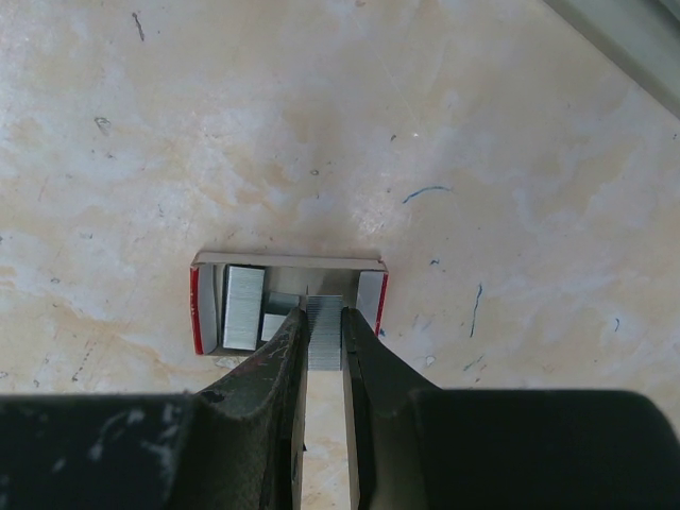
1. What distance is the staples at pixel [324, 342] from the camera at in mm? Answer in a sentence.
It's 151 millimeters away.
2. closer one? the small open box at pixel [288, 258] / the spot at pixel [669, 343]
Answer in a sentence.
The small open box at pixel [288, 258] is in front.
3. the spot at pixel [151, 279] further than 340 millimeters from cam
no
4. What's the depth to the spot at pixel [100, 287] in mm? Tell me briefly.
About 149 millimeters from the camera.
